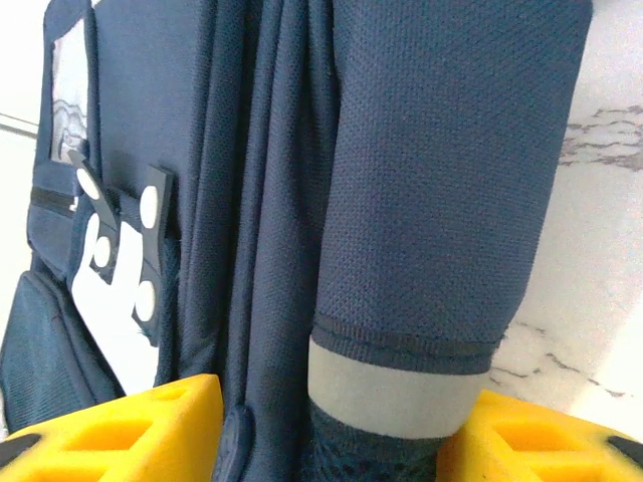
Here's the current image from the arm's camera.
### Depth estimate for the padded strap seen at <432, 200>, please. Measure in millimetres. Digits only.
62

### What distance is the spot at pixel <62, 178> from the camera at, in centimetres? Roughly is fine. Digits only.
22

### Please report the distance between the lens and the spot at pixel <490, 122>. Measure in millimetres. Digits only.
61

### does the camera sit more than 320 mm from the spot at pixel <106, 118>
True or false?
False.

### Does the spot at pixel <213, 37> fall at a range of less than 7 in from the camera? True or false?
True.

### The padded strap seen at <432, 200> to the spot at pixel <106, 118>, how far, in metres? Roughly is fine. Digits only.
0.17

